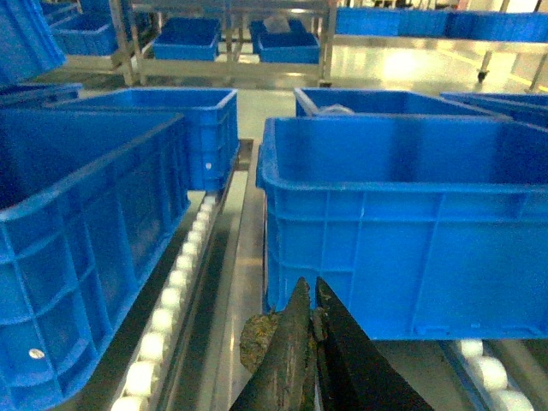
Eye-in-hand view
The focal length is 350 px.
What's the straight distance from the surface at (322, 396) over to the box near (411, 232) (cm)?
~22.5 centimeters
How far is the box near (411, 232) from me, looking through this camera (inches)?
~11.1 inches
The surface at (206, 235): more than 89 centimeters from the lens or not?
No
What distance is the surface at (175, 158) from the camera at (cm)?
~54.0 centimeters
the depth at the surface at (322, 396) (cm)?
~8.1 centimeters
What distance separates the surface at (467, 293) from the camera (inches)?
~12.5 inches
